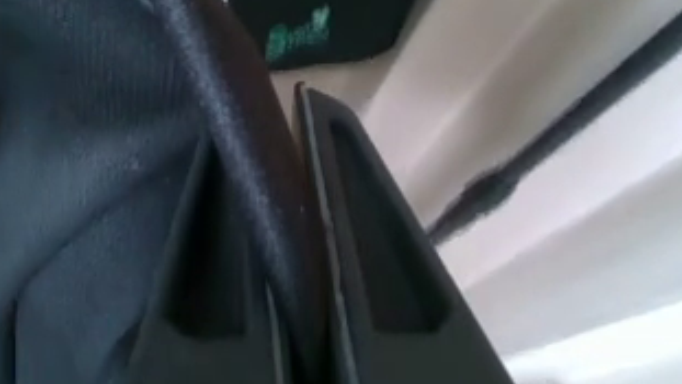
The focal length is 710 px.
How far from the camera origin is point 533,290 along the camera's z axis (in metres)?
1.10

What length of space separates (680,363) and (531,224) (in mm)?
241

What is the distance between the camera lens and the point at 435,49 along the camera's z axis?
0.92 meters

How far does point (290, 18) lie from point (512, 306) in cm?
58.8

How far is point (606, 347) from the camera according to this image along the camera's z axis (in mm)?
1029

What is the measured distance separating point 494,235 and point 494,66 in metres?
0.32

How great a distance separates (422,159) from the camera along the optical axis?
110.3 cm

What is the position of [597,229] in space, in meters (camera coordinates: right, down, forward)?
(0.319, 0.045, 0.961)

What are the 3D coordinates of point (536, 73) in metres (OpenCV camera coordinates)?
(0.216, -0.134, 0.833)

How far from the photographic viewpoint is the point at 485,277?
120.5cm

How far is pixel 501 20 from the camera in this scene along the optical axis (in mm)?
843

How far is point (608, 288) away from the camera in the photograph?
37.59 inches

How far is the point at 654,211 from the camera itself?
2.852 feet

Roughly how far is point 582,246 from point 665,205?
0.511 feet

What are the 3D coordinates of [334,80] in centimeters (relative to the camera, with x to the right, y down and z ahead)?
(-1.1, -16.4, 104.8)

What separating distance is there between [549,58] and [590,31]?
7.4 centimetres

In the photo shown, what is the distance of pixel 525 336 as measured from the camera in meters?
1.13
